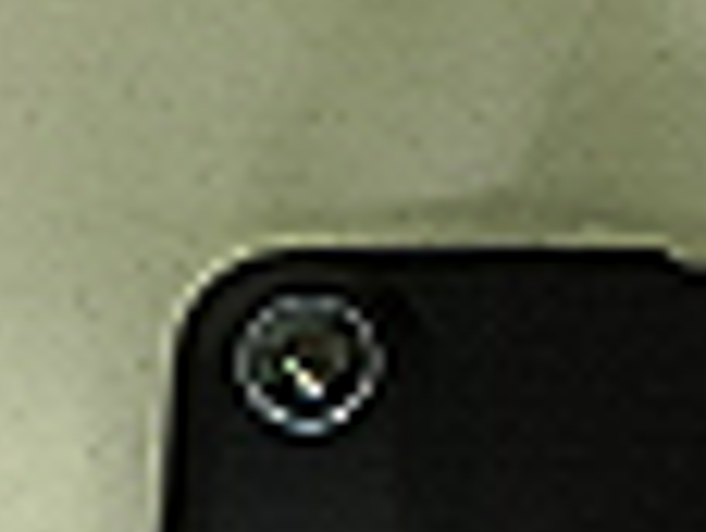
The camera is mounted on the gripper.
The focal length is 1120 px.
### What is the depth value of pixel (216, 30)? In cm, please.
Close to 81.1 centimeters.

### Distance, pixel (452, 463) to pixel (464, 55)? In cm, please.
About 43.5 centimeters.

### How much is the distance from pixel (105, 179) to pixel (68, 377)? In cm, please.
Best guess: 13.2 centimeters.

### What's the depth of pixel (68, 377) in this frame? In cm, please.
Somewhere near 74.5 centimeters.

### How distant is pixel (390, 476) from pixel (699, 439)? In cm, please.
approx 12.6 centimeters

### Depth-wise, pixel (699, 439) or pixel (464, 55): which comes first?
Pixel (699, 439) is closer to the camera.

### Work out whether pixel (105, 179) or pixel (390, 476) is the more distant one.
Pixel (105, 179).

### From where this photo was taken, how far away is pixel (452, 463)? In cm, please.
44.3 centimeters or so.

